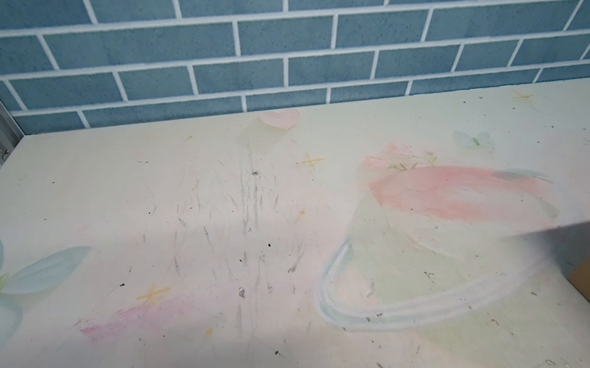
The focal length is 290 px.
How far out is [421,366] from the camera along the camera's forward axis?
0.167 meters

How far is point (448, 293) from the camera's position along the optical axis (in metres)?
0.205

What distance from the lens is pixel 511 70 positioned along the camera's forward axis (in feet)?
1.601

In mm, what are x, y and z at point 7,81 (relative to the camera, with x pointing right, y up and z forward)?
(-316, 104, 335)

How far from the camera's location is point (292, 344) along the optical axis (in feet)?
0.576

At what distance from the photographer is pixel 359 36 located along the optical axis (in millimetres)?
407

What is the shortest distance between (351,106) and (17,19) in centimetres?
37.1

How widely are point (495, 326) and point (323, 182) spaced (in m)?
0.176

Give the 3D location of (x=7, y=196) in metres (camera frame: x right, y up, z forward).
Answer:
(-0.283, -0.012, 0.283)

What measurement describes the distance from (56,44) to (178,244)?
0.854ft

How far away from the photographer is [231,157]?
32.8 centimetres

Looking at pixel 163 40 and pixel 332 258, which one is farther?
pixel 163 40

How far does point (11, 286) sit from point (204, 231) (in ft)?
0.477

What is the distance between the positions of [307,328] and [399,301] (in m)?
0.069

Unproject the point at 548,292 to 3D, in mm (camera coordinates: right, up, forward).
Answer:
(184, -74, 207)

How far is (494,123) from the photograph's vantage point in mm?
382

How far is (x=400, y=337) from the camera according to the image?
0.590ft

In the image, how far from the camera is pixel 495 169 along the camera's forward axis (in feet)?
1.022

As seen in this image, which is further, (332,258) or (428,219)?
(428,219)

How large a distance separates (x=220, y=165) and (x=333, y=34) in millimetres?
215

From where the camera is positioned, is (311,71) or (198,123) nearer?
(198,123)

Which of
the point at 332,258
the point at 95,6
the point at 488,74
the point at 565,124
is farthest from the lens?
the point at 488,74

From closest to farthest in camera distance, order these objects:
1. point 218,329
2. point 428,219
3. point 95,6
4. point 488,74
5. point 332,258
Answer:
point 218,329, point 332,258, point 428,219, point 95,6, point 488,74
